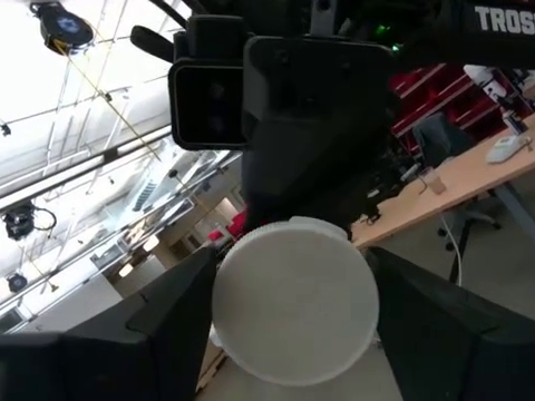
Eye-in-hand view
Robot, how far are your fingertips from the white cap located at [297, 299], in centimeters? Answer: 2.2 centimeters
